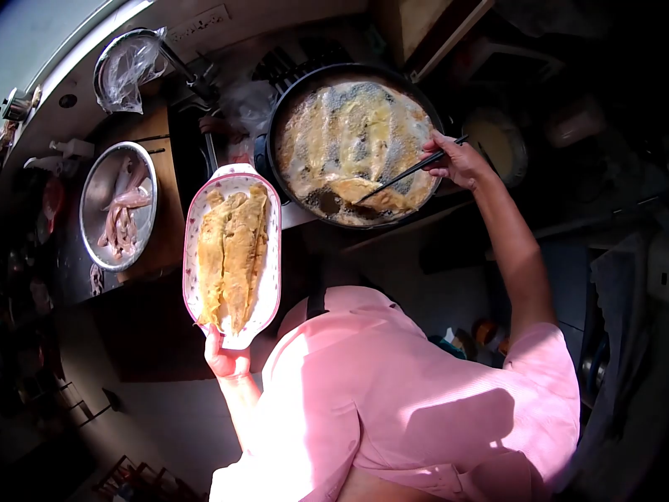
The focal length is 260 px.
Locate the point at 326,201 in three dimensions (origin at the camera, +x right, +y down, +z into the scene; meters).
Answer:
(-0.017, -0.104, 0.533)

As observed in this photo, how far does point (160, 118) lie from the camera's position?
0.58 m

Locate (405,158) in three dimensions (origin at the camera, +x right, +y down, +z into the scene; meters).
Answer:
(0.159, -0.202, 0.525)

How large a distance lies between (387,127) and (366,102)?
0.08 m

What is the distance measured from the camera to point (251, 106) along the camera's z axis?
1.954 ft

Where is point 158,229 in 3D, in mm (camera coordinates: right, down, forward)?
(-511, -64, 622)

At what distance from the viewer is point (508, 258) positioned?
0.34 metres

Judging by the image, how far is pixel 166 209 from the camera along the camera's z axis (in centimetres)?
62.2

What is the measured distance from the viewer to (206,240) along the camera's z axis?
1.283 feet

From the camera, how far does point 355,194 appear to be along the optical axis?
0.48 meters

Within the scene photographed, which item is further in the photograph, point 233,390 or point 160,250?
point 160,250

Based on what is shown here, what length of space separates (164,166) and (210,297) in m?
0.48

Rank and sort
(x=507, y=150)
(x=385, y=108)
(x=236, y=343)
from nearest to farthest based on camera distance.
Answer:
1. (x=236, y=343)
2. (x=385, y=108)
3. (x=507, y=150)

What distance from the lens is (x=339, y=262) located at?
114.7 centimetres

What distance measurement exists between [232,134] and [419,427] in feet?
2.66

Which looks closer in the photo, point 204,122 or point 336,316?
point 336,316

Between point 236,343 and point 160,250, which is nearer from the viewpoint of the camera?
point 236,343

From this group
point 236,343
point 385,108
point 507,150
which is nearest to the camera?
point 236,343

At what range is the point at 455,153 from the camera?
374 millimetres

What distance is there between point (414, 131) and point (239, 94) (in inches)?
18.82

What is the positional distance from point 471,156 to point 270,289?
1.309 feet

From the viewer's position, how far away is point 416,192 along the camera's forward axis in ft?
1.74

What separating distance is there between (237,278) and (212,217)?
116 millimetres
